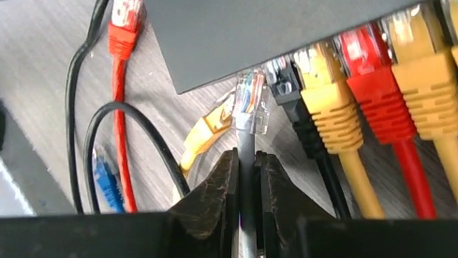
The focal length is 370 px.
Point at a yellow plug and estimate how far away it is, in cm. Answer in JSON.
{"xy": [327, 94], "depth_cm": 10.9}
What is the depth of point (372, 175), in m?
0.126
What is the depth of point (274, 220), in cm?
8.0
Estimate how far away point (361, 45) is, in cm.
9.9
